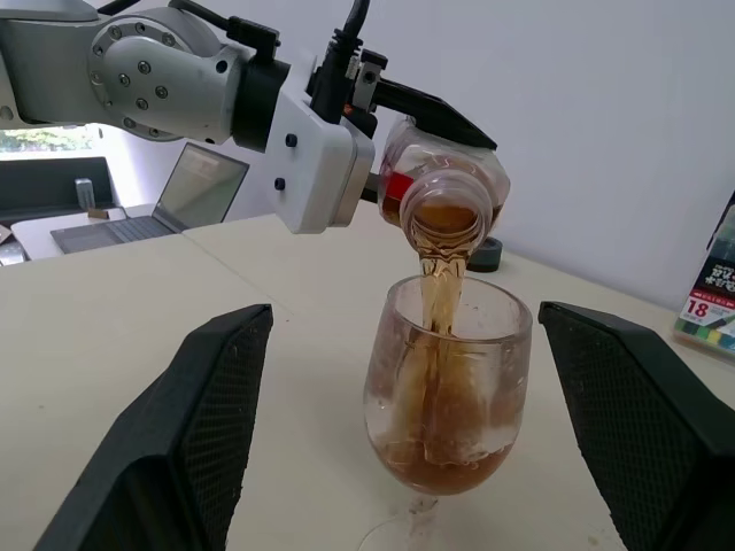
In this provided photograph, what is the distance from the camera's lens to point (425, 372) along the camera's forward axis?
17.9cm

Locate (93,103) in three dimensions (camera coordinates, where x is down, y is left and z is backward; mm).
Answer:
(-85, 133, -223)

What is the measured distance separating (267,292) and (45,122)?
0.34m

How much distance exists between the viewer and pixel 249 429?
8.6cm

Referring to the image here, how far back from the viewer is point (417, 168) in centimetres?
20.0

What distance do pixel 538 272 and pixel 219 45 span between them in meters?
0.56

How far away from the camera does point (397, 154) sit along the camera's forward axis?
0.21 m

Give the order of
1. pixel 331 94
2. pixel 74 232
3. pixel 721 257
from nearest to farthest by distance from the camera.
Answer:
1. pixel 331 94
2. pixel 721 257
3. pixel 74 232

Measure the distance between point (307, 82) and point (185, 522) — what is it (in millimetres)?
193

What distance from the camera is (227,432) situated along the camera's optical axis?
73 mm

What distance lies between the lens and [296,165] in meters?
0.19

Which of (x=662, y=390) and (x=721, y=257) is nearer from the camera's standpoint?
(x=662, y=390)

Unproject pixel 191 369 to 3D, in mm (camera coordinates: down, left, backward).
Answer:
(14, 26, -69)

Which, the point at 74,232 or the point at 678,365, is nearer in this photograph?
the point at 678,365

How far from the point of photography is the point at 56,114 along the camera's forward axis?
0.22m

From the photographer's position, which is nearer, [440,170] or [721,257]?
[440,170]

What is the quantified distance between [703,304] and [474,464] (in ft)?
1.49

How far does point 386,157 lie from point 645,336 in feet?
0.54

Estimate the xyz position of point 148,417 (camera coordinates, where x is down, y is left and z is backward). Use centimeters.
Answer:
(1.9, 2.9, -6.1)

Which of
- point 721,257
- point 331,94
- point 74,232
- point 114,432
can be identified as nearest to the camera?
point 114,432

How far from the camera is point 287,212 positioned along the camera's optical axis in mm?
192

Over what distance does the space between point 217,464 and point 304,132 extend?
14.1 cm

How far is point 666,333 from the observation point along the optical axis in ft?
1.73
